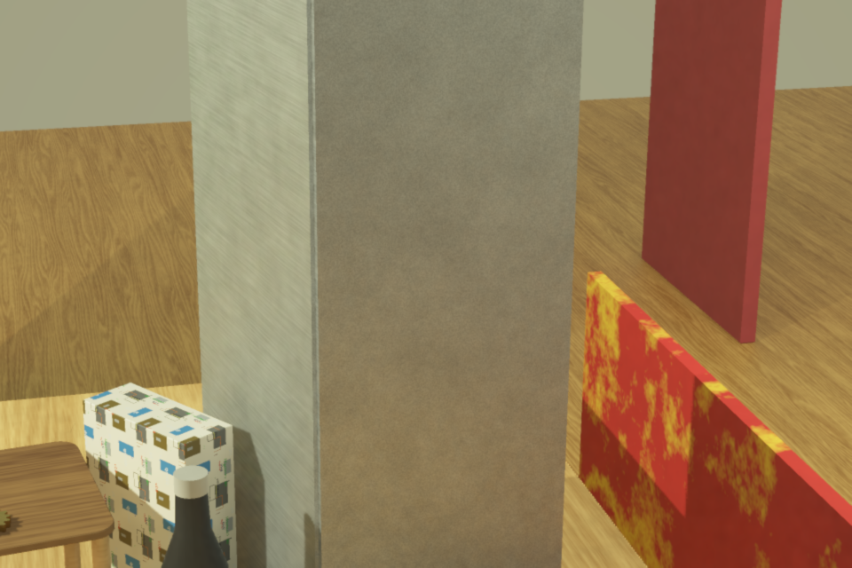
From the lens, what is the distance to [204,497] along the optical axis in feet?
4.831

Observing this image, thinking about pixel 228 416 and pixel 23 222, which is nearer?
pixel 228 416

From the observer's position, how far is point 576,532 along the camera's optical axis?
1.863 metres

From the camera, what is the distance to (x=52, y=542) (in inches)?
59.33

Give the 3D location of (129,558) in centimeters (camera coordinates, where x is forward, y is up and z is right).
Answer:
(169.1, -27.4, -29.6)

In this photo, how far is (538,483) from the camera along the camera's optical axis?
157.9cm

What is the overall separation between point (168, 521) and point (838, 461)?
7.127 feet

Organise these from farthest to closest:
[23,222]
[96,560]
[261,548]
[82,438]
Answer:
[23,222] → [82,438] → [261,548] → [96,560]

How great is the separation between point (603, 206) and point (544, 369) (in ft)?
12.041

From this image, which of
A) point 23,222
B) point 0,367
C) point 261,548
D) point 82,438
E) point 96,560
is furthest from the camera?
point 23,222

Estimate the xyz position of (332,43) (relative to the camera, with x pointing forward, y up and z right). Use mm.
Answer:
(1353, 191, -75)

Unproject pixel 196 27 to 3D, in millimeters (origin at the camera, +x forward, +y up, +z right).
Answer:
(1609, 243, -218)

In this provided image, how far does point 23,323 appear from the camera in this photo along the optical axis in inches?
165.36

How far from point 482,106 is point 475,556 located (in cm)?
42.8

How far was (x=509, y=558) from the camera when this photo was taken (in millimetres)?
1593

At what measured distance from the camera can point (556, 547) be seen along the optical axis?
1612 millimetres

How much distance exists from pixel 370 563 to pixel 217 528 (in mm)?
191

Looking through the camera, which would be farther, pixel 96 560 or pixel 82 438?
pixel 82 438

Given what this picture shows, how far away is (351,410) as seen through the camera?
1.467 metres

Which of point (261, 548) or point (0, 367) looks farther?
point (0, 367)

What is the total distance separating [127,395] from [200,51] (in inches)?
13.82

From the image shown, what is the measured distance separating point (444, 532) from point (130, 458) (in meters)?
0.324

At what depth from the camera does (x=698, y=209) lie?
4.286m
